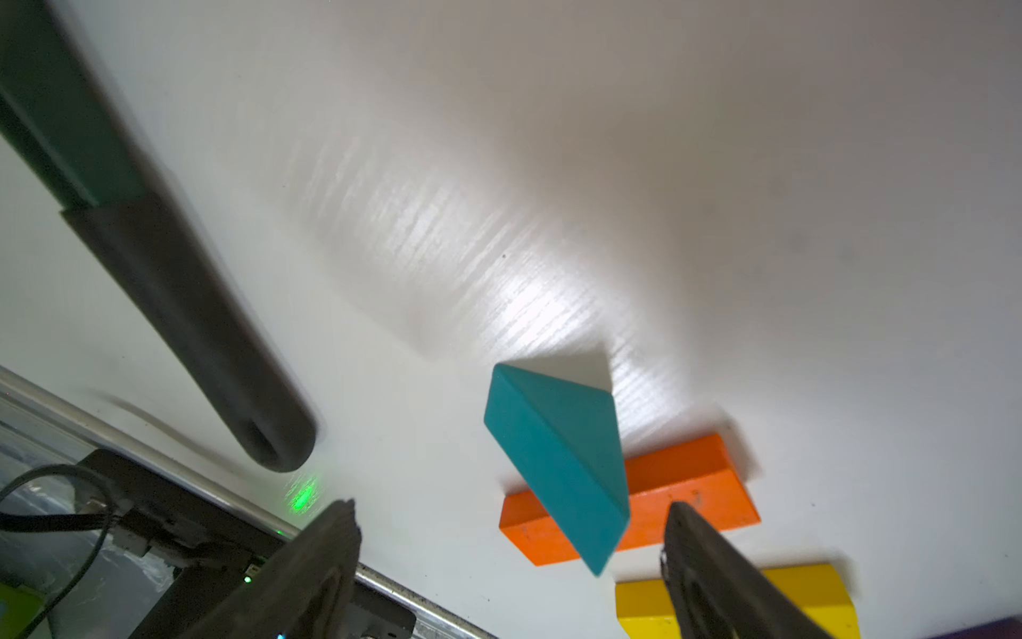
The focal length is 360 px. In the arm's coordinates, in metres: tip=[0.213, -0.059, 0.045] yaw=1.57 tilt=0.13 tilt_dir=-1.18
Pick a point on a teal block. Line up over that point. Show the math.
Teal block: pixel (551, 420)
Spot straight below the gripper: (517, 455)
Offset right in the picture: about 0.010 m
Offset up in the picture: about 0.015 m
Picture right, in the arm's axes = (cos(yaw), sin(yaw)) = (cos(1.57), sin(1.57)) = (0.001, 1.000)
Picture up, in the arm's axes = (-sin(yaw), cos(yaw)) = (-1.000, 0.001)
Move = offset right * picture right + offset up * picture up = 0.010 * (0.001, 1.000) + 0.015 * (-1.000, 0.001) = (-0.015, 0.010) m
Goal = tip + move = (0.213, -0.059) + (-0.015, 0.010) = (0.198, -0.049) m
Length of the move = sqrt((-0.015)^2 + 0.010^2) = 0.018 m
Lined up before moving (within 0.02 m)? 0.018 < 0.02, so yes
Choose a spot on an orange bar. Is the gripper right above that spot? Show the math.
Orange bar: pixel (690, 473)
Spot straight below the gripper: (517, 455)
Offset right in the picture: about 0.055 m
Offset up in the picture: about -0.006 m
Picture right, in the arm's axes = (cos(yaw), sin(yaw)) = (cos(1.57), sin(1.57)) = (0.001, 1.000)
Picture up, in the arm's axes = (-sin(yaw), cos(yaw)) = (-1.000, 0.001)
Move = offset right * picture right + offset up * picture up = 0.055 * (0.001, 1.000) + (-0.006) * (-1.000, 0.001) = (0.006, 0.055) m
Goal = tip + move = (0.213, -0.059) + (0.006, 0.055) = (0.219, -0.004) m
Length of the move = sqrt(0.006^2 + 0.055^2) = 0.055 m
Lined up (within 0.02 m)? 0.055 >= 0.02, so no
